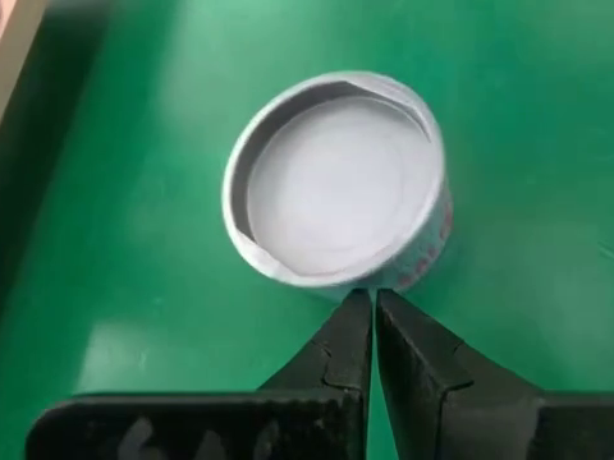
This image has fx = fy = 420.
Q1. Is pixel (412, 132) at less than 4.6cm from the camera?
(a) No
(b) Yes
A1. a

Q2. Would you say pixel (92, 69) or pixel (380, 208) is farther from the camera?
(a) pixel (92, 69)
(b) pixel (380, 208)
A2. a

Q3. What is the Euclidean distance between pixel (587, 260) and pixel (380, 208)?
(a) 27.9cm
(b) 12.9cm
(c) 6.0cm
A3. c

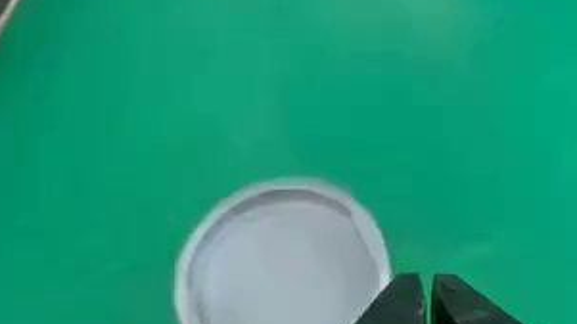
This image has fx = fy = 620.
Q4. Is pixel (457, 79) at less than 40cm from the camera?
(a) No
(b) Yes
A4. b

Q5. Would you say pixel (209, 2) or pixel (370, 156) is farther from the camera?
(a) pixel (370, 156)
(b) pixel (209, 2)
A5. b

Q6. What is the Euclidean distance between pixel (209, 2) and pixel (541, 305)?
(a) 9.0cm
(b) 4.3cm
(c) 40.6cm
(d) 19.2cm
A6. d

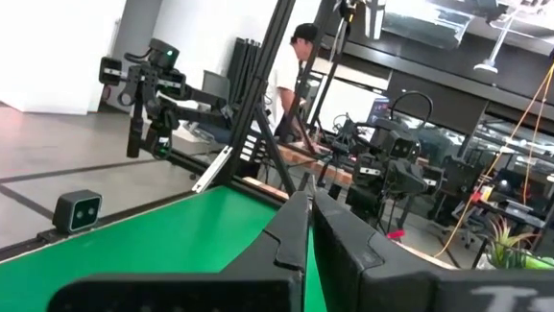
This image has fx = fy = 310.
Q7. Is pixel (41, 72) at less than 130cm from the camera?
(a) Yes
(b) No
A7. b

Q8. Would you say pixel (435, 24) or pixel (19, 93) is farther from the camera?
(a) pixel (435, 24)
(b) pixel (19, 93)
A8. a

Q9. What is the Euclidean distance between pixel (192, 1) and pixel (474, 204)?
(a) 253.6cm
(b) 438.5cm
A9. b

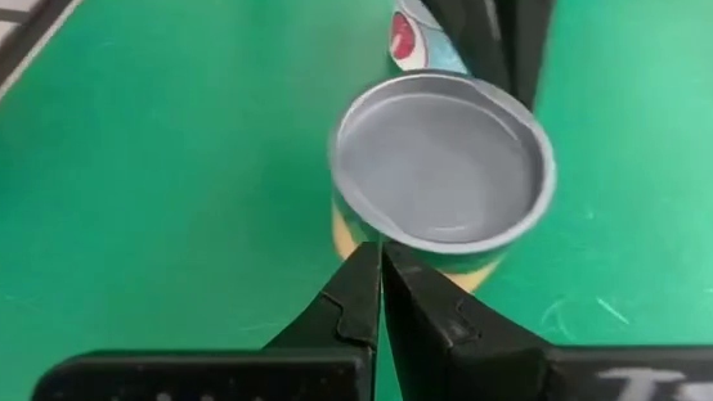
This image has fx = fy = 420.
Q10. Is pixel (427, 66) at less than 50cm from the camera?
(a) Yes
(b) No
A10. a

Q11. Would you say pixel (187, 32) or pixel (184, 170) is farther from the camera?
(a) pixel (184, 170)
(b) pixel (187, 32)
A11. b

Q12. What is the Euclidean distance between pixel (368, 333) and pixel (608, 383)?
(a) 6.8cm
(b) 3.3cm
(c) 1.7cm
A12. b

